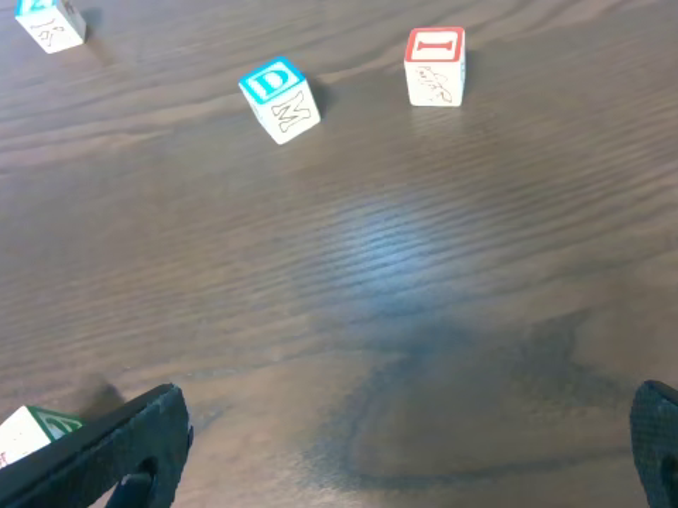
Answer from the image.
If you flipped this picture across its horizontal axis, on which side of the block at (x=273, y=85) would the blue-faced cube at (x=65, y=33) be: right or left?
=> left
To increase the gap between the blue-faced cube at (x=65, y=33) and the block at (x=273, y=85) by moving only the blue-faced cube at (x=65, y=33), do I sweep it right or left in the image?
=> left
